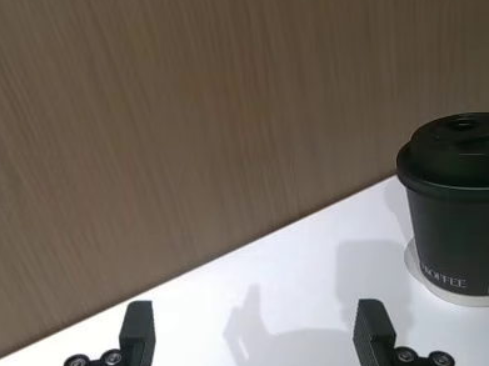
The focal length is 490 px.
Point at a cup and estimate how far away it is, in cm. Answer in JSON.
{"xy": [477, 214], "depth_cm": 26.9}
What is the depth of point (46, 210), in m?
0.345
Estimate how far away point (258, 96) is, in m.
0.389
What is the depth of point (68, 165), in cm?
34.0
